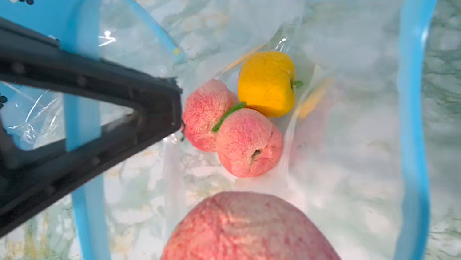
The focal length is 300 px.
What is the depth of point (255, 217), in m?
0.081
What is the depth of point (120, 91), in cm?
9.9
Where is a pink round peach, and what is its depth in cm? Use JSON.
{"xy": [249, 145], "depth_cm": 27.8}
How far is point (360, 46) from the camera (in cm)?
32.6
